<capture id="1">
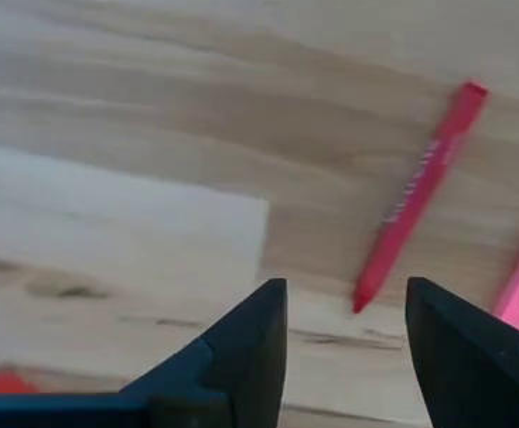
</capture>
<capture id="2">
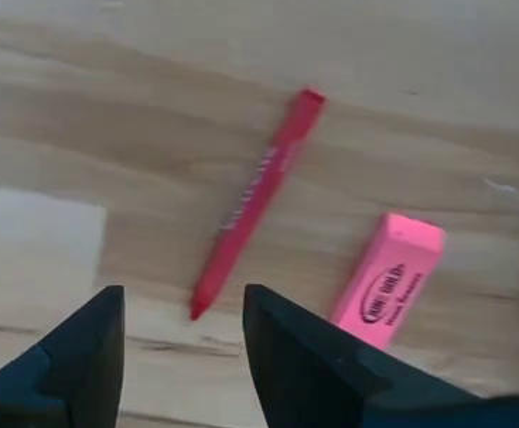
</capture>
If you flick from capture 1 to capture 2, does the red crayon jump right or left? Left
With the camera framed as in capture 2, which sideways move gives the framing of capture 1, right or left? Left
